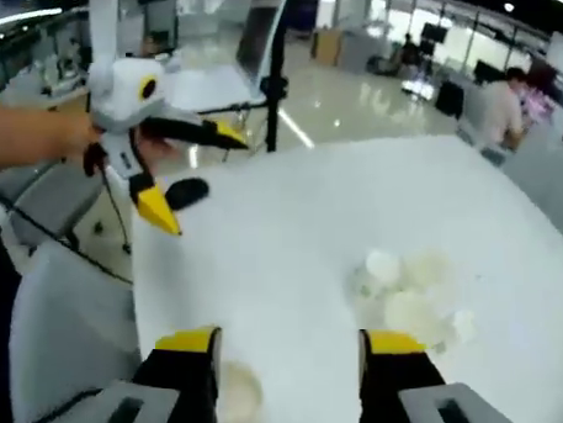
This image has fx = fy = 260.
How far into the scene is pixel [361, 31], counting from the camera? 429.0 centimeters
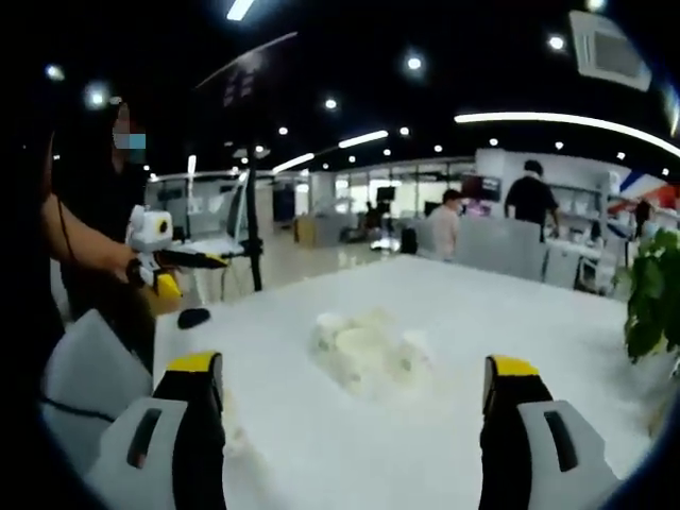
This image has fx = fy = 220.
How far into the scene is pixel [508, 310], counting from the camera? 53.6 centimeters
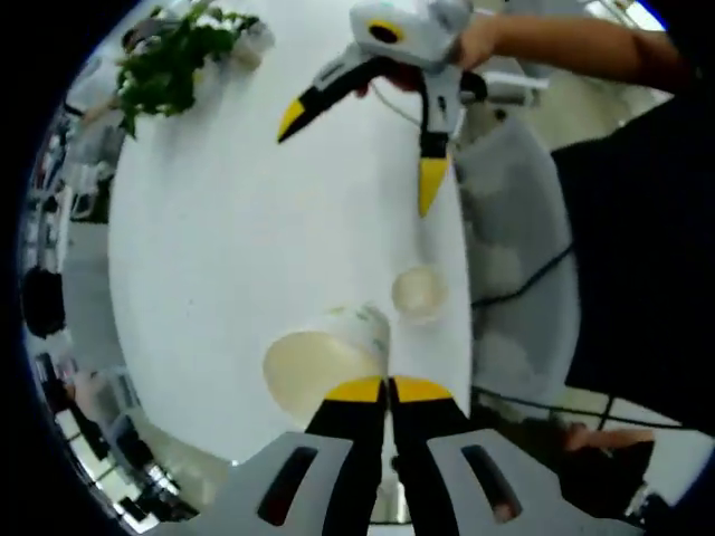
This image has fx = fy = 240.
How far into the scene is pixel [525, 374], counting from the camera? 30.6 centimeters
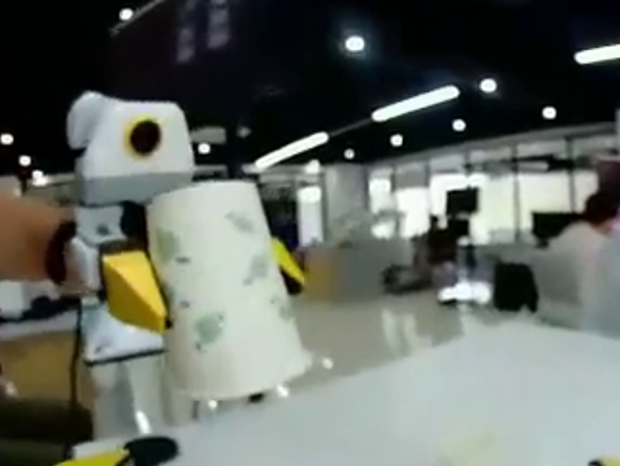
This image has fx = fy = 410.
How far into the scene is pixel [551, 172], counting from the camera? 511.5 centimeters
